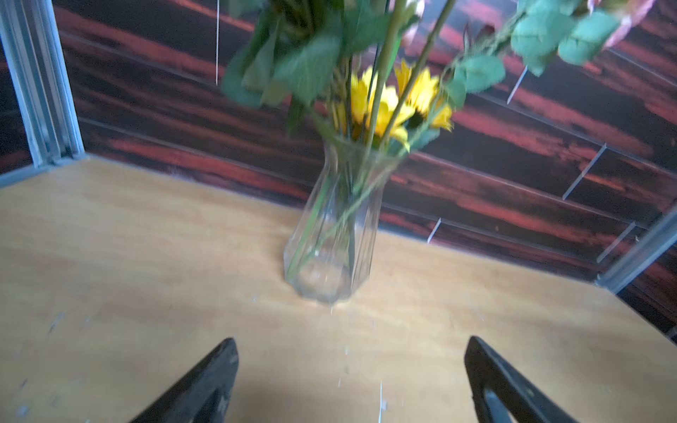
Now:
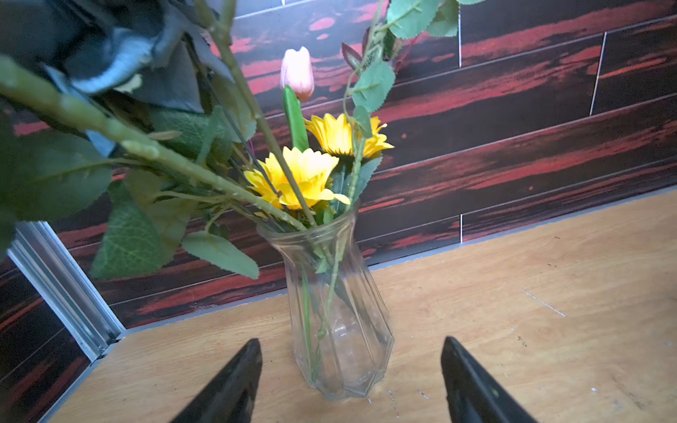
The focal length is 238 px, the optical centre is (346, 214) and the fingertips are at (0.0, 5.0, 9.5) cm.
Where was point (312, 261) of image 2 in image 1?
[350, 178]
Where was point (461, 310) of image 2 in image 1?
[415, 284]
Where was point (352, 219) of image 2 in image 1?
[395, 166]
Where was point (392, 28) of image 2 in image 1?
[513, 39]
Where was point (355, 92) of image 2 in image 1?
[460, 68]
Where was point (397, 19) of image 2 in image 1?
[521, 35]
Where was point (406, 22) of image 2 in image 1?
[525, 41]
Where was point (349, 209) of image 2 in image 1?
[401, 155]
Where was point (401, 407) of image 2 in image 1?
[355, 324]
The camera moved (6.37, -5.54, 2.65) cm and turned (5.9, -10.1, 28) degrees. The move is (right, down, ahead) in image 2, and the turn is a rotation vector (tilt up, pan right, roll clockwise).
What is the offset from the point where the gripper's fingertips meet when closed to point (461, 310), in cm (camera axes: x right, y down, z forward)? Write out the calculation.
In image 1: (415, 284)
Lens distortion: small
Without the rotation = (415, 284) rotated by (-5.9, 10.1, -28) degrees = (500, 261)
Shift in y = 261 − 310 = -49 px
Pixels from centre = 261 − 214 = 47 px
Depth = (focal length × move down − pixels from centre × move ahead) ÷ shift = (238 × (-5.54) − 47 × 2.65) ÷ (-49) = (-1318.52 − 124.55) ÷ (-49) = -1443.07 ÷ (-49) = 29.5 cm
Right of the camera ≈ 14.2 cm
Down from the camera ≈ 11.1 cm
From the fingertips = (right, down, depth) − fingertips = (14.2, 11.1, 29.5) − (0.0, 5.0, 9.5) = (14.2, 6.1, 20.0) cm
Would the fingertips close on that exact spot? no
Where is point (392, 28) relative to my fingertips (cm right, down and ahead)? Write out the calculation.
In image 1: (513, 39)
Lens distortion: small, but non-square pixels can throw off triangulation
Depth by eye ≈ 15.9 cm
Right of the camera ≈ 3.1 cm
Down from the camera ≈ -11.7 cm
From the fingertips = (right, down, depth) − fingertips = (3.1, -11.7, 15.9) − (0.0, 5.0, 9.5) = (3.1, -16.7, 6.4) cm
Would the fingertips close on that exact spot? no
